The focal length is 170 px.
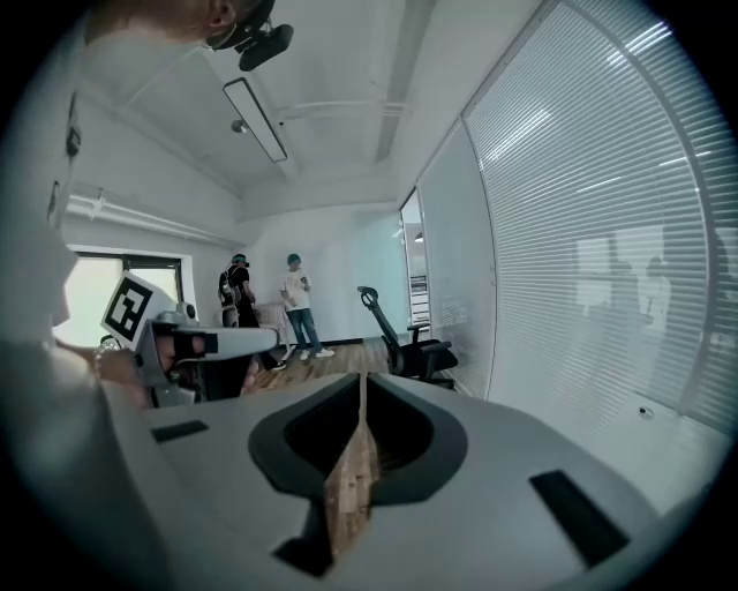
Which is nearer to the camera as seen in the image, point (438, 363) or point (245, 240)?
point (438, 363)

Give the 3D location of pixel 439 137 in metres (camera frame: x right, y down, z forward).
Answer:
(0.676, -1.448, 1.261)

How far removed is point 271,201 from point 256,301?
1.937 metres

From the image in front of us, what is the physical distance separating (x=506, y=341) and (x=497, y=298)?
0.951 feet

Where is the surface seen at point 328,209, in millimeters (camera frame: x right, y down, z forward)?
(-742, -1473, 2949)

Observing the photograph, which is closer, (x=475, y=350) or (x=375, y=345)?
(x=475, y=350)

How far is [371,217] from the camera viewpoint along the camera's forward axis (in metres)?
3.010

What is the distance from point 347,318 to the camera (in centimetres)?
307.6

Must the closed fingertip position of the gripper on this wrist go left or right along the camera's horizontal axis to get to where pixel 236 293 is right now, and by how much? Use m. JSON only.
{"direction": "left", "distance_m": 1.819}

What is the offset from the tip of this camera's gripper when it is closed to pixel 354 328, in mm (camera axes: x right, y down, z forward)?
(-251, 641, 2989)

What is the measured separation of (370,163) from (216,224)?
3.044 metres

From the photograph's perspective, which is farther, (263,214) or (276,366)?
(263,214)

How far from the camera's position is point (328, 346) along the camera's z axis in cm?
309.6

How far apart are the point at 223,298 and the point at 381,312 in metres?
2.246

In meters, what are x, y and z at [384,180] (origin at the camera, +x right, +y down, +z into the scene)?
(0.304, -2.105, 2.996)

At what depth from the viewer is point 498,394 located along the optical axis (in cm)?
96.0

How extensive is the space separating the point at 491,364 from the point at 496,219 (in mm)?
1012

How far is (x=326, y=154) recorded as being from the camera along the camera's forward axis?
2.660 m

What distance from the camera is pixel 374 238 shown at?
3032 millimetres

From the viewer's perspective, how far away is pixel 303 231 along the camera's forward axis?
2.935 meters

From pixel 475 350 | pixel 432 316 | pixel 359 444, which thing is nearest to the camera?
pixel 359 444

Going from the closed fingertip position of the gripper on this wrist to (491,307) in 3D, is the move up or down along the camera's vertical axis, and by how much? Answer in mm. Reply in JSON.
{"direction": "down", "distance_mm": 71}

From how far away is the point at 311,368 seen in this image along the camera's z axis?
2.327 metres

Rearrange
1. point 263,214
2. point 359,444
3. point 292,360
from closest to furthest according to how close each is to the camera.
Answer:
point 359,444 → point 292,360 → point 263,214

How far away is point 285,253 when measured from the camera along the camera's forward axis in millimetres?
2926

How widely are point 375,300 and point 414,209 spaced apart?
7.088 ft

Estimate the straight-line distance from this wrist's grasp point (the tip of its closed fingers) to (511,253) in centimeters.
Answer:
117.3
